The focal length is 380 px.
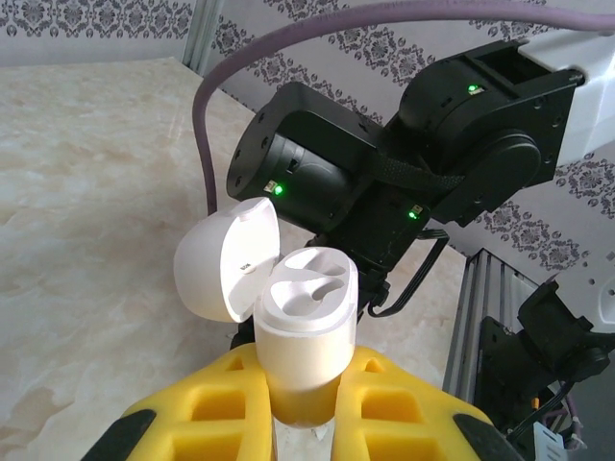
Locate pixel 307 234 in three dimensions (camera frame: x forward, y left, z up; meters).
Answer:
(0.526, -0.008, -0.002)

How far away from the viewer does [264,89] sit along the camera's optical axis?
80.4 cm

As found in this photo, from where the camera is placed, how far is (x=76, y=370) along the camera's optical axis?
0.280 m

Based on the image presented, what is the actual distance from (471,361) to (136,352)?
39.6cm

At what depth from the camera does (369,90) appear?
710 mm

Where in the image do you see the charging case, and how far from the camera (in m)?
(303, 332), 0.072 m

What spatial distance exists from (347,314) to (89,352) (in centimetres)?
28.8

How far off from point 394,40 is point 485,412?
588 mm

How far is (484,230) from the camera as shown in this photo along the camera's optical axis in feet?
2.355

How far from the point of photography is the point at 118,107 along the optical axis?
56.1cm

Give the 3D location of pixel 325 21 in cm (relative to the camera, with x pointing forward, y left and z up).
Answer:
(13.7, -0.9, 7.7)

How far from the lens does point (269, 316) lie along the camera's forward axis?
0.073 m

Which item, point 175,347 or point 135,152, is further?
point 135,152

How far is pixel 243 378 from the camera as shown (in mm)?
73

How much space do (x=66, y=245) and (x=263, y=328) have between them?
353mm

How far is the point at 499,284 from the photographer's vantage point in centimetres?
65.6

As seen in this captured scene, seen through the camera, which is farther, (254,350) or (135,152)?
(135,152)

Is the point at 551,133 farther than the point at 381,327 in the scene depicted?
No
